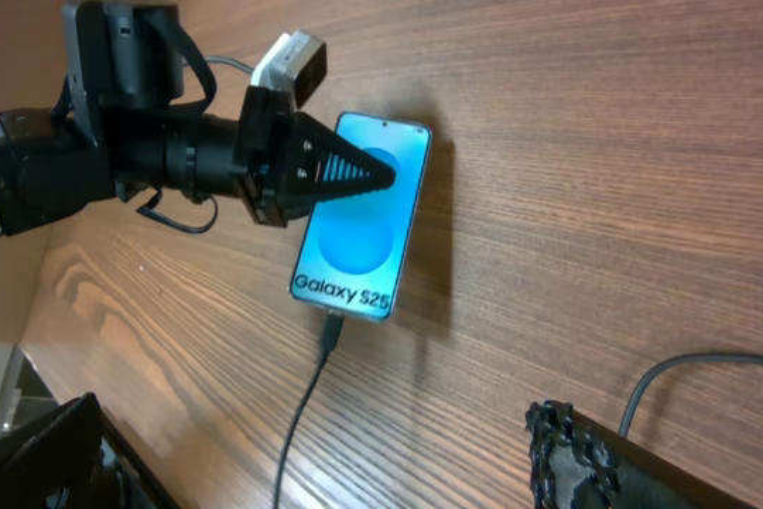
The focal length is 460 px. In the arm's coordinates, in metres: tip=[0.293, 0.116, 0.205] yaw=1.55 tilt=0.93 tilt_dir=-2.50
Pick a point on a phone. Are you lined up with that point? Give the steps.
Phone: pixel (345, 277)
Where the gripper would land if it went straight down: (564, 392)
Offset right in the picture: about -0.119 m
Offset up in the picture: about 0.074 m
Picture right, in the arm's axes = (cos(yaw), sin(yaw)) = (cos(1.55), sin(1.55)) = (0.021, 1.000)
Picture up, in the arm's axes = (-sin(yaw), cos(yaw)) = (-1.000, 0.021)
Move = offset right * picture right + offset up * picture up = -0.119 * (0.021, 1.000) + 0.074 * (-1.000, 0.021) = (-0.076, -0.117) m
New position = tip + move = (0.293, 0.116) + (-0.076, -0.117) = (0.217, -0.001) m
Distance to move = sqrt((-0.076)^2 + (-0.117)^2) = 0.140 m
Lined up (within 0.02 m)? 0.140 >= 0.02, so no
